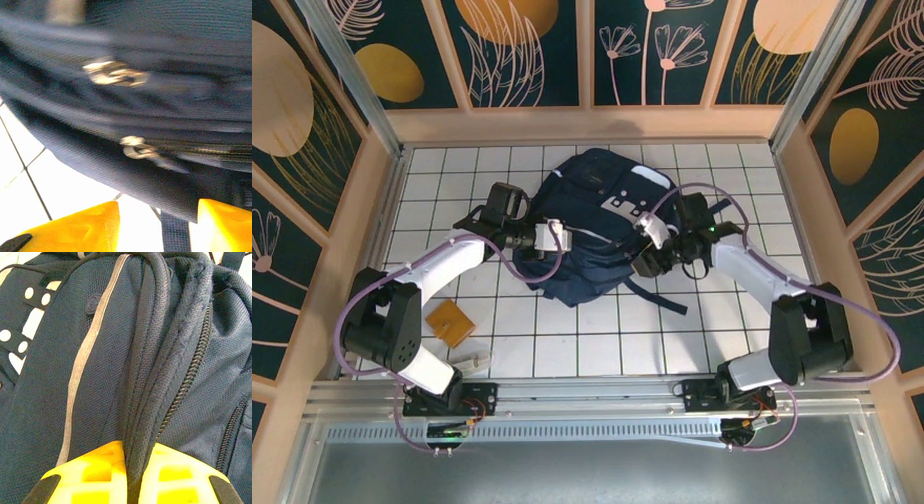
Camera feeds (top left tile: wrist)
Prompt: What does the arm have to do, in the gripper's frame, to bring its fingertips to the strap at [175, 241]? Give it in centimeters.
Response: Move the gripper 1.7 centimetres to the right, 9.5 centimetres down and 5.5 centimetres forward.

